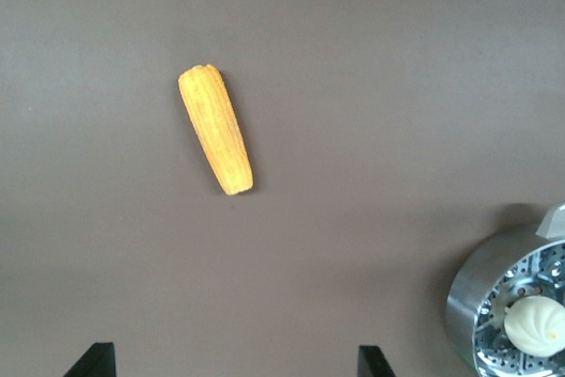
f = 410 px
Input: From this view, does the corn appear narrower than 6 cm?
Output: Yes.
Input: Seen from the wrist camera, is moving the corn toward the white bun a move to the right or to the left?
Output: Right.
Input: With respect to the picture, does the white bun head down or up to reach the corn?
Output: Up.
